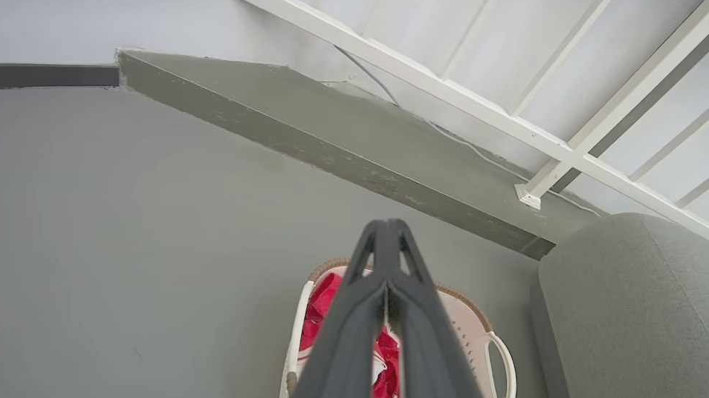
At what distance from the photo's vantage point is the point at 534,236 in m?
0.860

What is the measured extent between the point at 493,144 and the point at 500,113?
12.15 inches

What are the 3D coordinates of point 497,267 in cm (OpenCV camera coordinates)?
(34.1, 16.4, 82.2)

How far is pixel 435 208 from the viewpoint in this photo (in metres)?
0.839

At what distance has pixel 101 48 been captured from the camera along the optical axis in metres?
0.677

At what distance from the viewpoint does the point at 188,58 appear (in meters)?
0.774

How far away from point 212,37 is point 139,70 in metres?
0.163

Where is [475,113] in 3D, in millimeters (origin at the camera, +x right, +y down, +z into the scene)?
(282, -200, 816)

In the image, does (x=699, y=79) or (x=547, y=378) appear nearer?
(x=547, y=378)

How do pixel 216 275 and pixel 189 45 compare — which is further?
pixel 189 45

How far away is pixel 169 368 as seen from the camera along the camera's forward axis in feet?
1.441

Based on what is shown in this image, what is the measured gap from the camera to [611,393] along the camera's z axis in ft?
1.481

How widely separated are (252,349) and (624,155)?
1.149 meters

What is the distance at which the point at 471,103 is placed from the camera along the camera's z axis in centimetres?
80.0

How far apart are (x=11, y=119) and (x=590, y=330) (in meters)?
1.004

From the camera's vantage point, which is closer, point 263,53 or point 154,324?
point 154,324

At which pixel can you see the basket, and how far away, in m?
[473, 324], 0.519 m

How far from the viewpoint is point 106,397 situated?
0.396 meters
